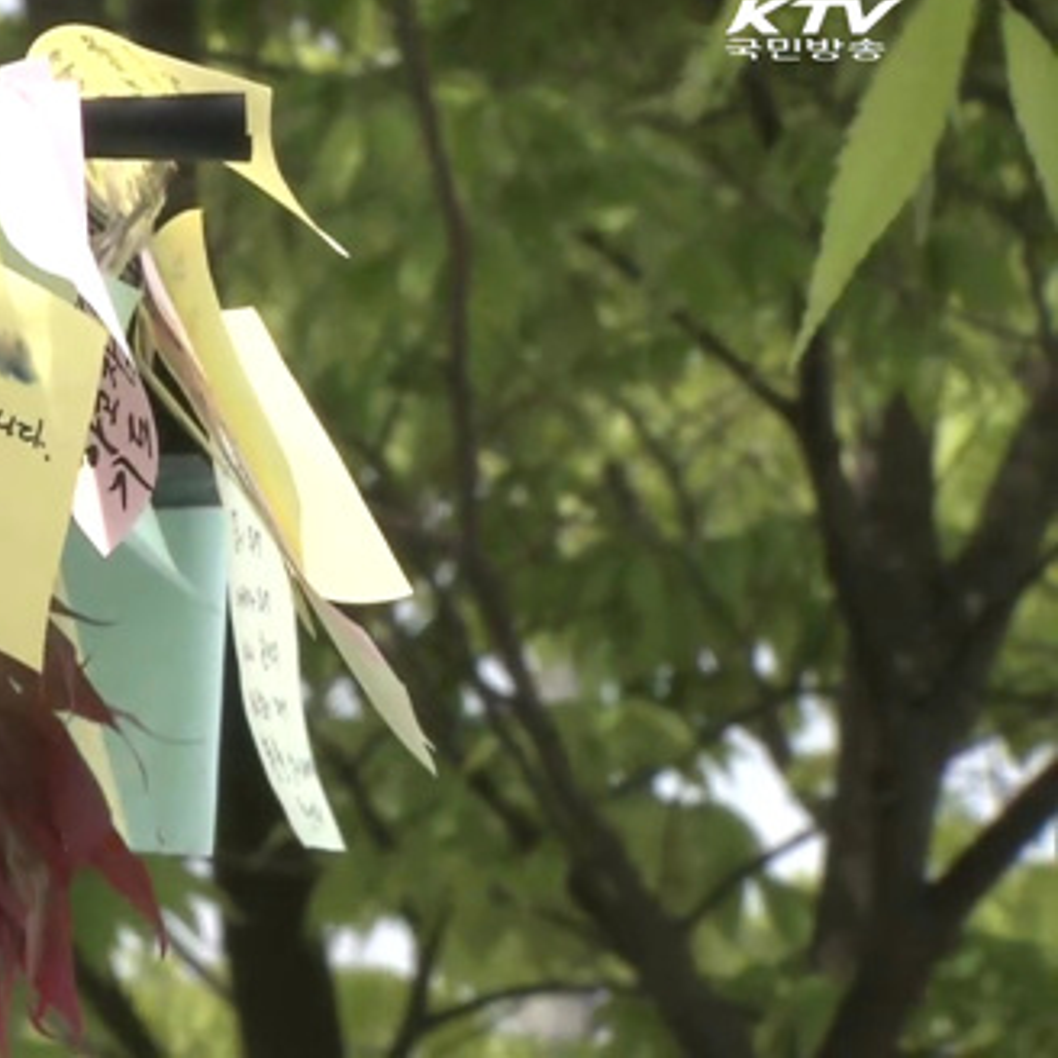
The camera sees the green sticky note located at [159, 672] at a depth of 92.6 cm.
